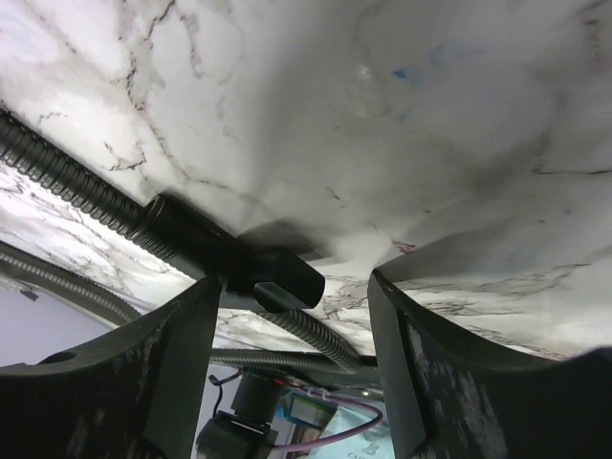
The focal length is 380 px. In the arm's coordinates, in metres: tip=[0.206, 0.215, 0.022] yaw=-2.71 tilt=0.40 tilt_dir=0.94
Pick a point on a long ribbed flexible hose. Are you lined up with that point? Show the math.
Long ribbed flexible hose: at (26, 152)
Where the gripper would land: (293, 281)
Offset right in the picture ~ -0.100 m
Offset up in the picture ~ 0.039 m
Picture right, in the arm's axes = (cos(yaw), sin(yaw)) = (cos(-2.71), sin(-2.71)) = (-0.908, -0.418)
Picture up, in the arm's axes = (-sin(yaw), cos(yaw)) = (0.418, -0.908)
Move = offset right * picture right + offset up * picture up = -0.100 * (-0.908, -0.418) + 0.039 * (0.418, -0.908) = (0.107, 0.006) m
New position = tip + move = (0.206, 0.215) + (0.107, 0.006) = (0.313, 0.221) m
Distance to move = sqrt(0.107**2 + 0.006**2) = 0.107 m
Lined up (within 0.02 m)? 0.107 >= 0.02, so no
